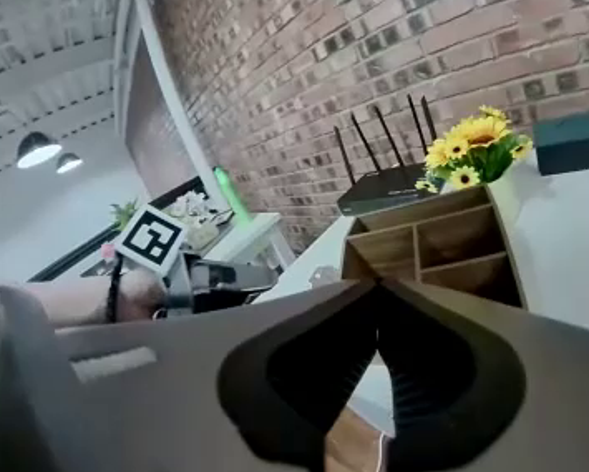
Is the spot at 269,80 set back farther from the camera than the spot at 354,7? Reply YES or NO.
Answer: YES
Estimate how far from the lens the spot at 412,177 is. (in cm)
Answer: It's about 52 centimetres away.
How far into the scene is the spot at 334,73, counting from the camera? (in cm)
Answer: The depth is 66 centimetres.
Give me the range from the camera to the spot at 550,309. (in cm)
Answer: Looks like 18 centimetres.
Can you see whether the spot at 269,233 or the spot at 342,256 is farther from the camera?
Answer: It's the spot at 269,233.
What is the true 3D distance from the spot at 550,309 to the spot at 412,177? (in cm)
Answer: Estimated: 41 centimetres.
